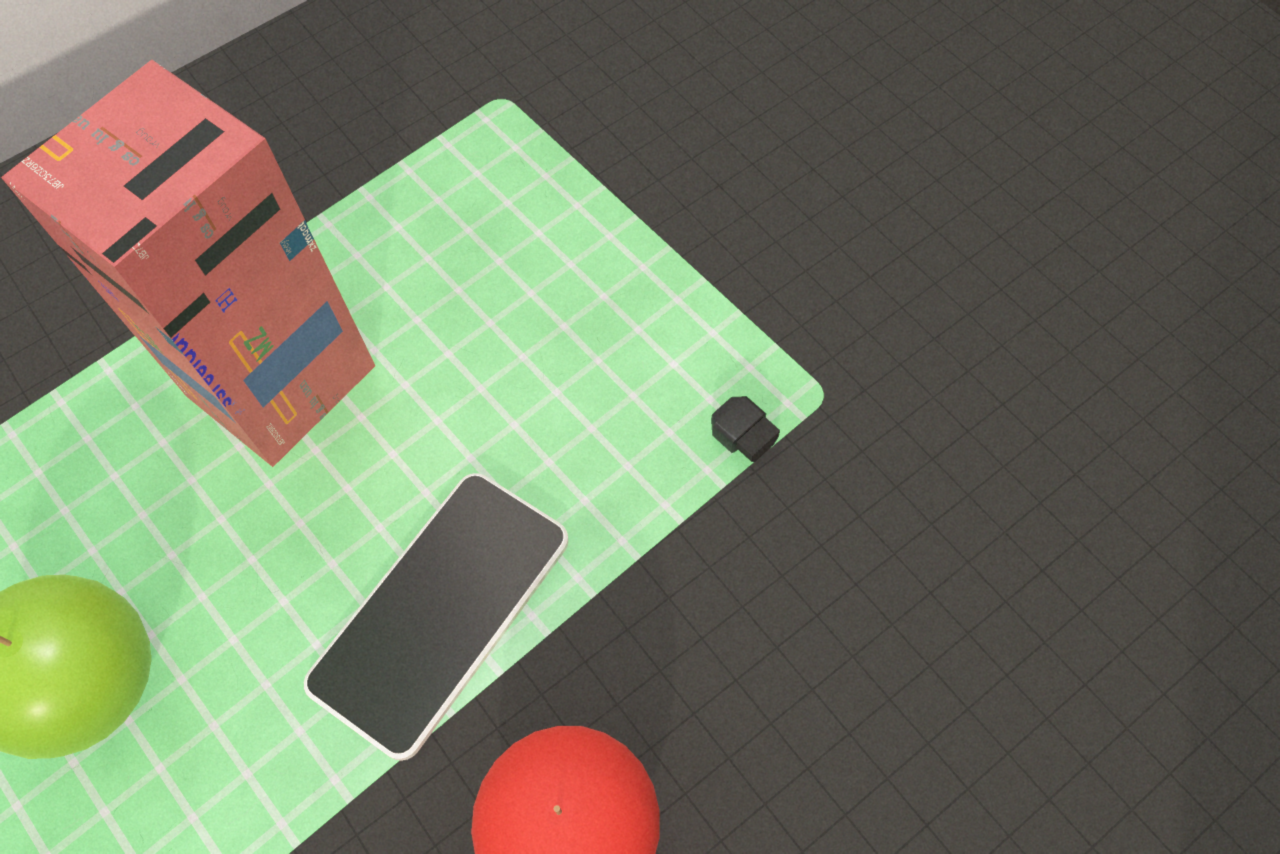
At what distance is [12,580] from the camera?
578 mm

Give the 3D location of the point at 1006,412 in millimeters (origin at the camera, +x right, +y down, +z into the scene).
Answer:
(201, -8, 608)

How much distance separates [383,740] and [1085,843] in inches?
13.04

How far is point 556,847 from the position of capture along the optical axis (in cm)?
44.6

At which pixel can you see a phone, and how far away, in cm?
(436, 616), 55.6 cm

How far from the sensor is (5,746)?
1.606 feet

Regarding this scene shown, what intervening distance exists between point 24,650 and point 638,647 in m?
0.28

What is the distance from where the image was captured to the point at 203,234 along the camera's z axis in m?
0.46

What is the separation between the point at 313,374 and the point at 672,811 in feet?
0.94

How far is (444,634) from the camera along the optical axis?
55.2cm

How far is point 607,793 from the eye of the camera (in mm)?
457

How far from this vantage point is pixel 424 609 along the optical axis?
0.56 metres

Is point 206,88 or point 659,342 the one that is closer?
point 659,342

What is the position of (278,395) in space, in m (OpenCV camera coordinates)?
(-0.185, -0.016, 0.568)

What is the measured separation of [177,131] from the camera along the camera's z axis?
1.501 feet

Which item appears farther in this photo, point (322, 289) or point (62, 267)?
point (62, 267)

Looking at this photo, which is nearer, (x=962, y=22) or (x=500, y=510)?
(x=500, y=510)

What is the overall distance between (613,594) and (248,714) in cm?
18.9

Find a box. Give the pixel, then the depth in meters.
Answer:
(200, 256), 0.465 meters
